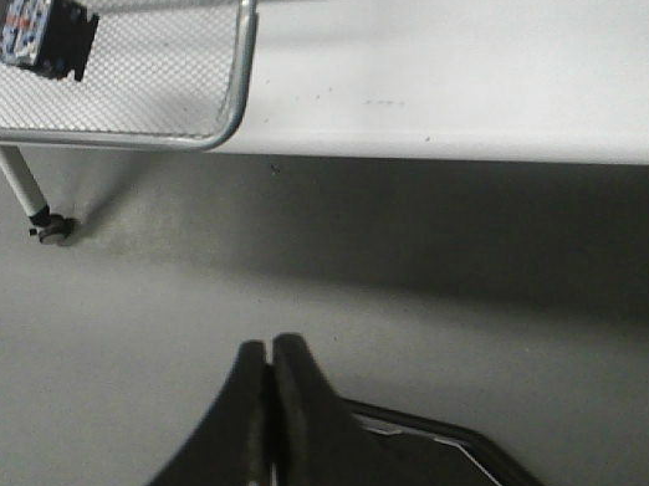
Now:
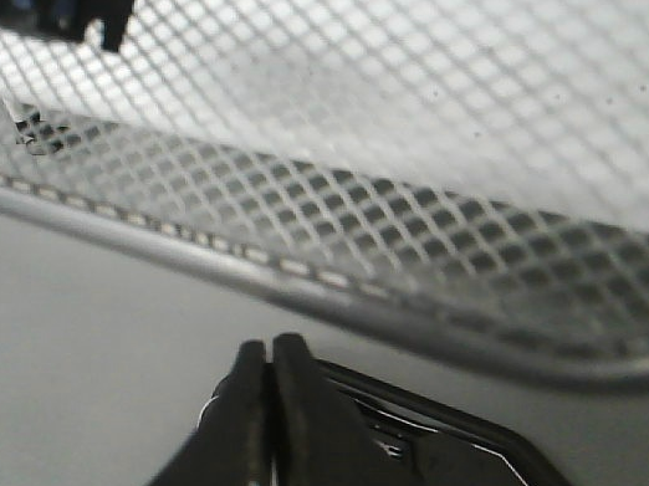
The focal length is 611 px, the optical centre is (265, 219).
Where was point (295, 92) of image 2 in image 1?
[179, 108]
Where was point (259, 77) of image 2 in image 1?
[160, 103]
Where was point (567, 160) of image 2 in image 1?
[305, 122]
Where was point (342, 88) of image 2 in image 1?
[201, 102]
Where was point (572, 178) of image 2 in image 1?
[308, 130]
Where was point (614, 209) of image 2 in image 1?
[329, 142]
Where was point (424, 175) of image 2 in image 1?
[245, 141]
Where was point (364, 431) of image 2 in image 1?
on the gripper
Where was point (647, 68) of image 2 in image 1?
[334, 73]
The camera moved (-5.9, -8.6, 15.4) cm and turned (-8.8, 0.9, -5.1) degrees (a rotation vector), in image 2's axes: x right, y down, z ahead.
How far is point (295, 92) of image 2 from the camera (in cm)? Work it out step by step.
In image 1: (179, 108)
Lens distortion: small
Without the rotation = (179, 108) rotated by (8.8, -0.9, 5.1) degrees = (180, -1)
Shift in x = 180 - 295 = -115 px
Pixels from centre = 180 - 265 = -85 px
Depth = (focal length · move right - pixels from centre · move ahead) / shift = (611 · (-5.9) - (-85) · 15.4) / (-115) = (-3604.9 - (-1309)) / (-115) = -2295.9 / (-115) = 20.0 cm
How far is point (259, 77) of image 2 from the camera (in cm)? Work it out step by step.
In image 1: (160, 103)
Lens distortion: small
Without the rotation = (160, 103) rotated by (8.8, -0.9, 5.1) degrees = (161, -8)
Shift in x = 161 - 259 = -98 px
Pixels from centre = 161 - 265 = -104 px
Depth = (focal length · move right - pixels from centre · move ahead) / shift = (611 · (-5.9) - (-104) · 15.4) / (-98) = (-3604.9 - (-1601.6)) / (-98) = -2003.3 / (-98) = 20.4 cm
